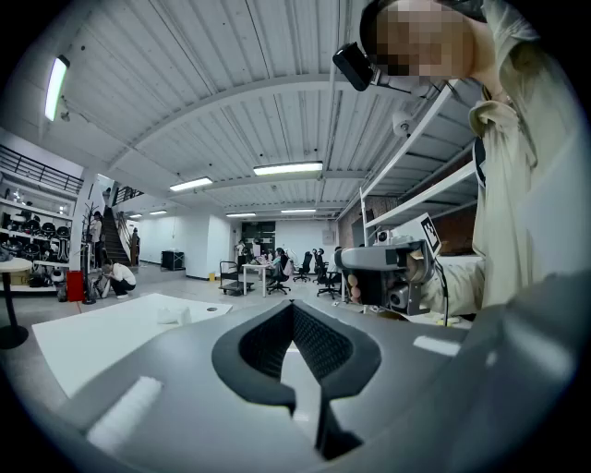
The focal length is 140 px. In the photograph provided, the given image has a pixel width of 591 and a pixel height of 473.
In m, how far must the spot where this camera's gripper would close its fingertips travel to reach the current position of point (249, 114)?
2.261

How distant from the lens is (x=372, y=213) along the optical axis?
1872 millimetres

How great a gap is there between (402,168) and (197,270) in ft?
19.275

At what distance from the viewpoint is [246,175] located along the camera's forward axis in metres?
3.056

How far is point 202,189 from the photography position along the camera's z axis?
10.331 feet

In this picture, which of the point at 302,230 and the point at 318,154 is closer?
the point at 318,154

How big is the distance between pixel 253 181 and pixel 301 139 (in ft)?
5.019

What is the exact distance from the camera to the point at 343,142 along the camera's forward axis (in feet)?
6.720

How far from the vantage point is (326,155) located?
2.341 meters

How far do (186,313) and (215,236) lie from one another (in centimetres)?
482.1

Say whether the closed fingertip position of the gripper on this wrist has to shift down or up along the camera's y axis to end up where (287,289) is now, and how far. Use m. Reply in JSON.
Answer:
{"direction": "down", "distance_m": 1.490}

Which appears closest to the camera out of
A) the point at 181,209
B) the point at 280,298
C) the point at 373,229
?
the point at 373,229

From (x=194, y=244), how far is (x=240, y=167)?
3464 mm

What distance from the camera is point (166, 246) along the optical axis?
14.356 ft

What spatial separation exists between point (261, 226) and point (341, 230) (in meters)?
2.938

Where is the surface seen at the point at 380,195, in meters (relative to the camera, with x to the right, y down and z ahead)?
(1.252, -0.583, 1.803)

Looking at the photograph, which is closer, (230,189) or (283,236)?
(230,189)

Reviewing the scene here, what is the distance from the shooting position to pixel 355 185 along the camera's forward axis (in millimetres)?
3499

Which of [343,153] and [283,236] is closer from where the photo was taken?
[343,153]

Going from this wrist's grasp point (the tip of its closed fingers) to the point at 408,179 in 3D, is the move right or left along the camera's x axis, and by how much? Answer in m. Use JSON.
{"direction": "right", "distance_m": 1.327}

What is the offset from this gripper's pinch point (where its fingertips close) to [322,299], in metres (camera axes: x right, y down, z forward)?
(0.626, 1.414, 2.863)

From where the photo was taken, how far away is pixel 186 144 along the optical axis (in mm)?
1806

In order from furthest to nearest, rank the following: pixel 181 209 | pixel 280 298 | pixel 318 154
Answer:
1. pixel 181 209
2. pixel 280 298
3. pixel 318 154

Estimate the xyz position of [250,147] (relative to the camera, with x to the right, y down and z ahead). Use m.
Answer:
(-0.774, -1.549, 2.155)

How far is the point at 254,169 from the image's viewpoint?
2.212 meters

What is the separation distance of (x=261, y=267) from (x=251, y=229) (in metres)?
2.202

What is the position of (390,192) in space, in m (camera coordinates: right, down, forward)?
(1.332, -0.599, 1.686)
